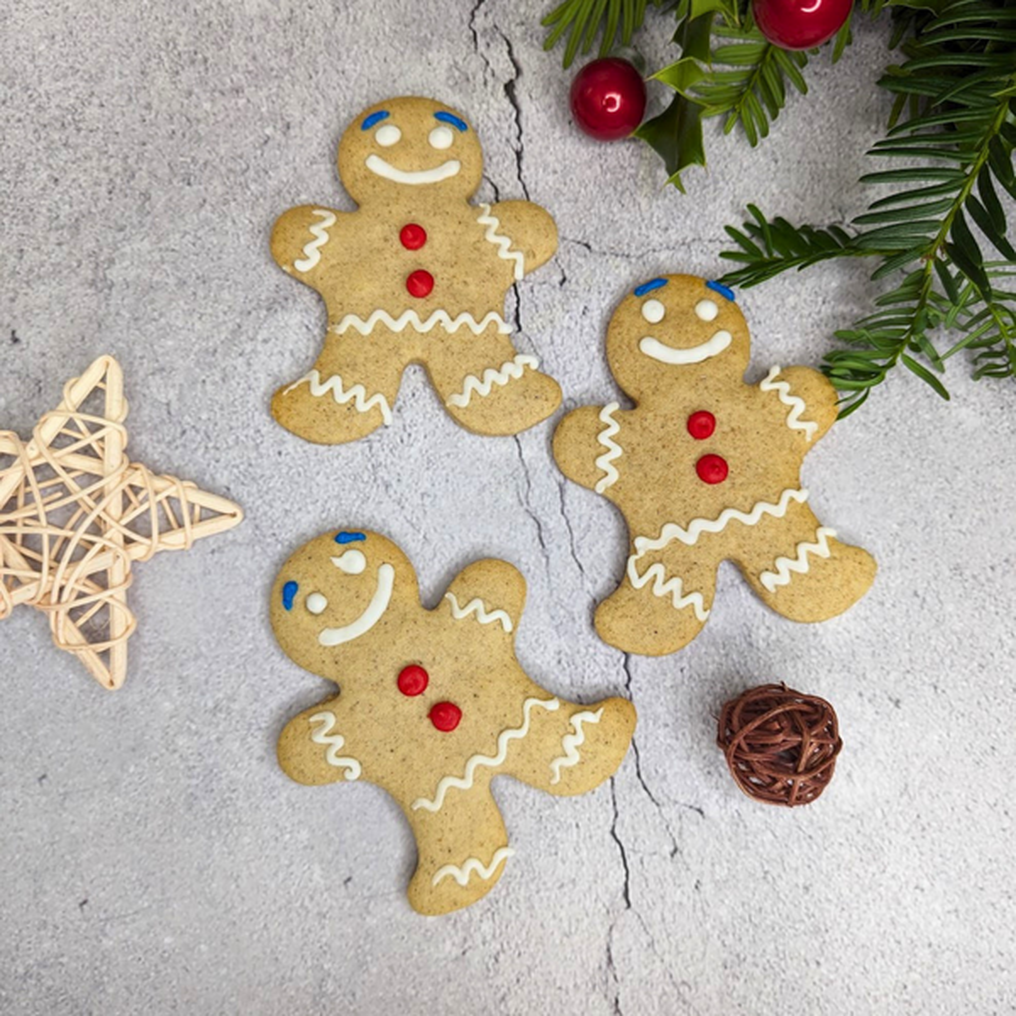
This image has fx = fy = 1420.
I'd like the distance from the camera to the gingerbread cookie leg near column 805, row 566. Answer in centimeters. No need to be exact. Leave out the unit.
40
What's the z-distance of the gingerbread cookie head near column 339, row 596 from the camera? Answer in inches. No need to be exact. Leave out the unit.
15
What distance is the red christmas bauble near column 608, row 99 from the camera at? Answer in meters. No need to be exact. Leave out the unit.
0.39
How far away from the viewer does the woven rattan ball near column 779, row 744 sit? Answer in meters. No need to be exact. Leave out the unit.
0.37
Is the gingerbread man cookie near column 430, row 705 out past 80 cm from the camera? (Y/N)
N
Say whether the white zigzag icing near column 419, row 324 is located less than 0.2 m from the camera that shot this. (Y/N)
N
